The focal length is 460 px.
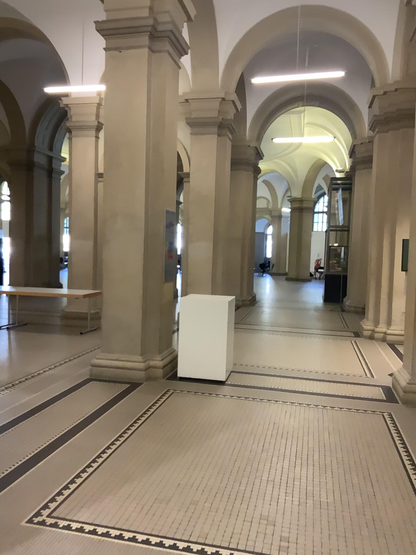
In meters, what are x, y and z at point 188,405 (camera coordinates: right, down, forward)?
(-0.19, 1.35, 4.69)

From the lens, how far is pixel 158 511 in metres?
2.77

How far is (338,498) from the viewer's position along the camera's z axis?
299 cm

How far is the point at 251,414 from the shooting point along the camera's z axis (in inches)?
176

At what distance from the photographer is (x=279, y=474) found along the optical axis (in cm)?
327

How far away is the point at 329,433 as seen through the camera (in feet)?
13.3

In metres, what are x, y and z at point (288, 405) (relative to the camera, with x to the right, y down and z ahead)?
(0.83, 1.37, 4.76)

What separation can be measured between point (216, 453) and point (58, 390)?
2151 millimetres

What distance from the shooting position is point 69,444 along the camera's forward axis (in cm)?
365

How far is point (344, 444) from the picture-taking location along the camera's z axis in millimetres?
3824

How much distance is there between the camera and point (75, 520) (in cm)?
266

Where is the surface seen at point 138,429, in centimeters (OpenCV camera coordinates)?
(-59, 137, 403)

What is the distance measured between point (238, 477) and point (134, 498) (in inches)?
29.2

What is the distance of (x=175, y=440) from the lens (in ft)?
12.6
